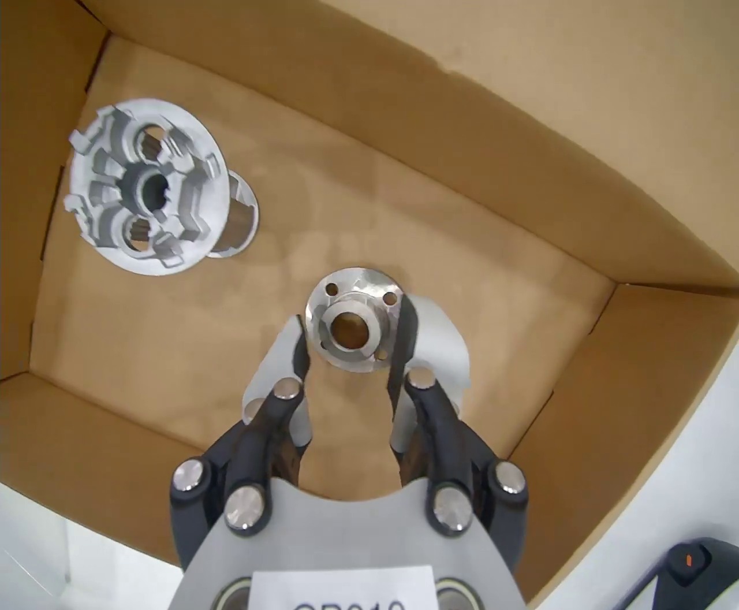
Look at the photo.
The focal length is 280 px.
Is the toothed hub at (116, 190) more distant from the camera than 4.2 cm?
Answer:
Yes.
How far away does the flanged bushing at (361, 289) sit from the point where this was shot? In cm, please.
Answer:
~14.0 cm.
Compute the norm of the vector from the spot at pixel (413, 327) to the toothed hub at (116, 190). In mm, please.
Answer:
~115 mm.
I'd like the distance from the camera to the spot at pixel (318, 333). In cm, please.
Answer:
~14.2 cm.
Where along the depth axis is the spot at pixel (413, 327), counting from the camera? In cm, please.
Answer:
~10.4 cm.
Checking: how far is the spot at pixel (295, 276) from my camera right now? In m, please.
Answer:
~0.150 m.
